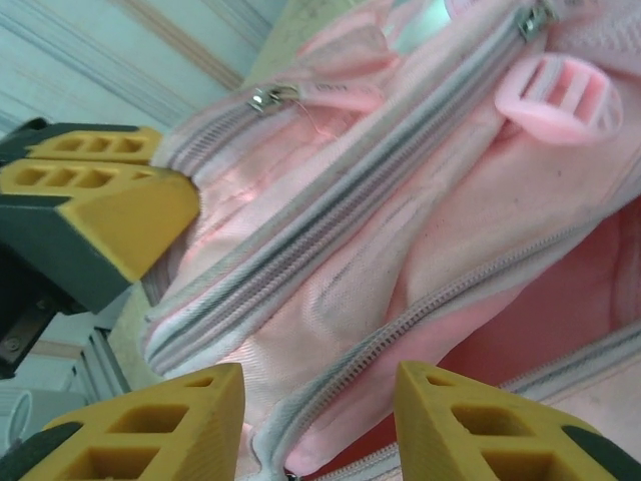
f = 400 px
Camera-wise, the point at <135, 116> or the point at <129, 225>, which is closer?
The point at <129, 225>
Check whether the distance from the camera to the point at <222, 181> is below 200 mm. True or false?
True
Of the two, the point at <80, 91> and the point at <357, 259>, which one is farther back?
The point at <80, 91>
How far is it from the point at <109, 187> over to the point at <353, 251>, in mm? A rough figure will do.
About 82 mm
Would you say the point at <353, 251> sits under 300 mm away from the camera? True or false?
True
If I'm looking through this camera, how far away is the point at <109, 187>, in mm? A rough figure will do.
About 126 mm
